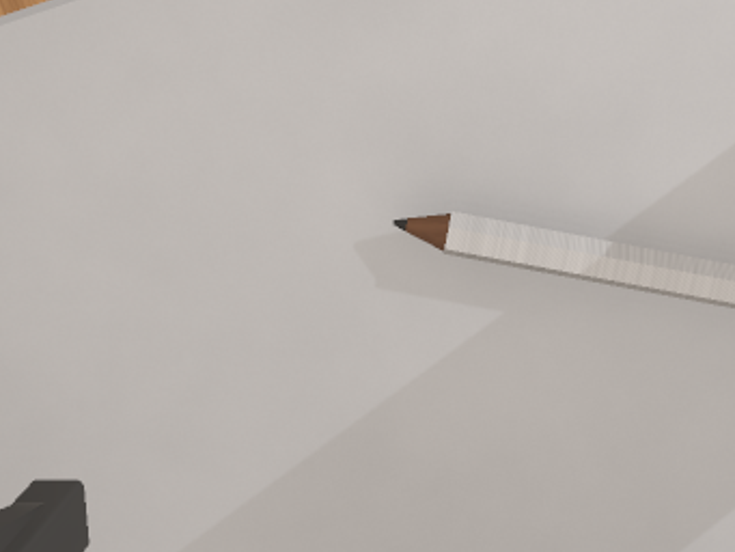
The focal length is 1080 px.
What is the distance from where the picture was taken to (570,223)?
0.246m

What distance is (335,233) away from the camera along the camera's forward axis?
25.3 cm

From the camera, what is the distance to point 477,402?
0.263m

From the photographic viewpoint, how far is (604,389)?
0.848ft

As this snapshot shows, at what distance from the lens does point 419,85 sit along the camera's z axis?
240 mm

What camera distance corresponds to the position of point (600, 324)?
0.253 meters

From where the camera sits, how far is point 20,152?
25.5 cm

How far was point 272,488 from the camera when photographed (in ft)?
0.905

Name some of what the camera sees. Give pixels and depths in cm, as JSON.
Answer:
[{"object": "pencil", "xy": [677, 277], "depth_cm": 23.8}]
